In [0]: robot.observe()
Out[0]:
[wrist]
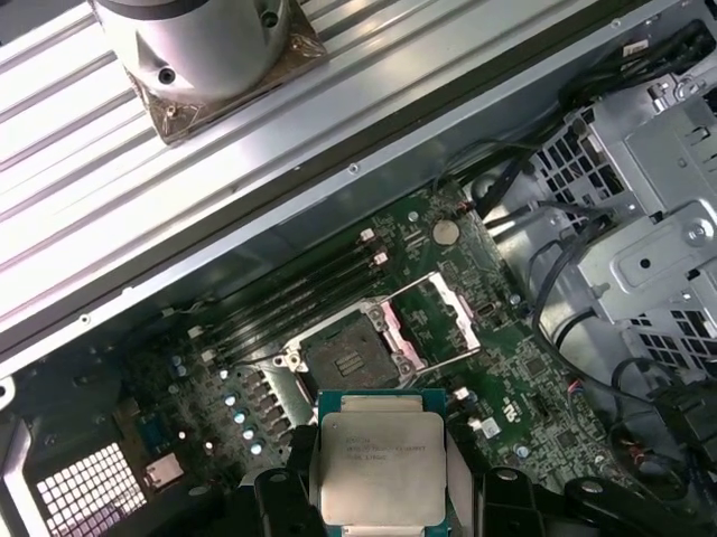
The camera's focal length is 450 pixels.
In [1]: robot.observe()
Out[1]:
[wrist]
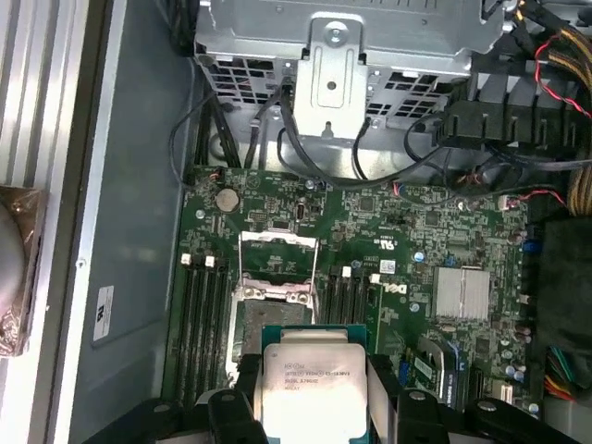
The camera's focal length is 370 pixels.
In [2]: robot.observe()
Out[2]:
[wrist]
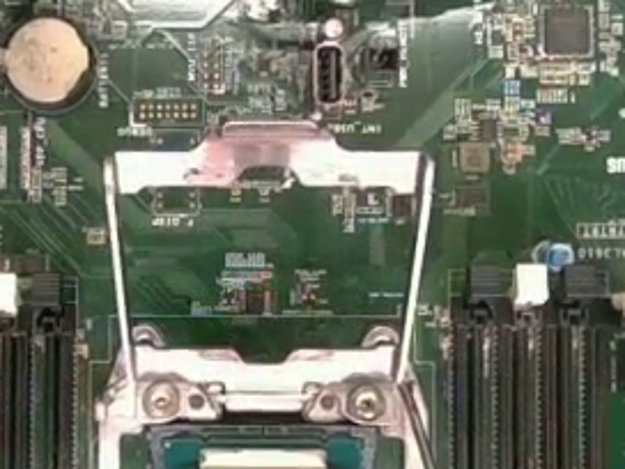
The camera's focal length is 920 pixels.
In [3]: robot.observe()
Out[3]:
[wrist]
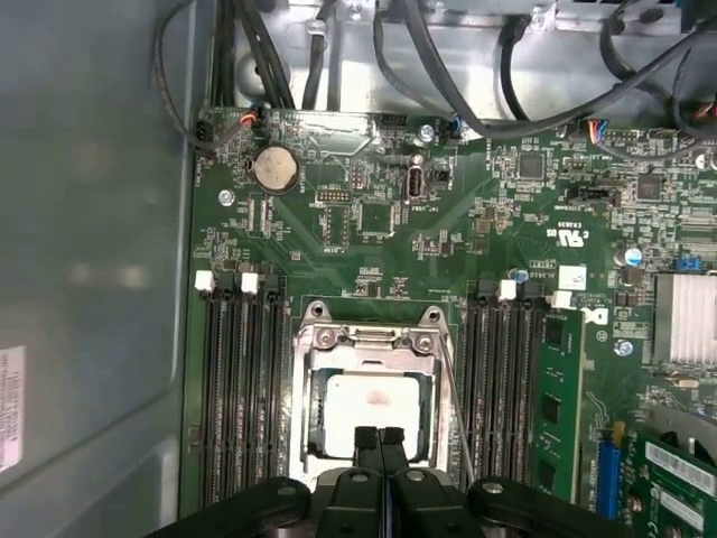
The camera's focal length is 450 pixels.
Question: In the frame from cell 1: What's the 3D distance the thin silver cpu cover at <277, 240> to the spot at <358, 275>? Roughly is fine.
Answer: 8cm

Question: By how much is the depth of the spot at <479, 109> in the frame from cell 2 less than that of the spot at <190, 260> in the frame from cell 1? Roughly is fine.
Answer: 9cm

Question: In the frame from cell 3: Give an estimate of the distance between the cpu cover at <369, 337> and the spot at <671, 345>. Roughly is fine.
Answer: 14cm

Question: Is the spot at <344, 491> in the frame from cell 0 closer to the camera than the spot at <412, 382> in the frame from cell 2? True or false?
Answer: True

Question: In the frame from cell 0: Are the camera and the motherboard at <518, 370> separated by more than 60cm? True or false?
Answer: False

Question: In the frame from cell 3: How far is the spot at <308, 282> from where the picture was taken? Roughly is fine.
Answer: 21cm

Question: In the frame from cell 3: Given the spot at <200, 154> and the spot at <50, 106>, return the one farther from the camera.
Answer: The spot at <200, 154>

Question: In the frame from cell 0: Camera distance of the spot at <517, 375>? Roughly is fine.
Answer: 34cm

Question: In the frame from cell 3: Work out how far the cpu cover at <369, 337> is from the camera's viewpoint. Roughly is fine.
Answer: 21cm

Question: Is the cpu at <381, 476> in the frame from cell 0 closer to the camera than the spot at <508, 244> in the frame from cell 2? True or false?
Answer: True

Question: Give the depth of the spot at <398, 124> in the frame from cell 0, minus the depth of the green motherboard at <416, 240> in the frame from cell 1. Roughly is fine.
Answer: -12cm

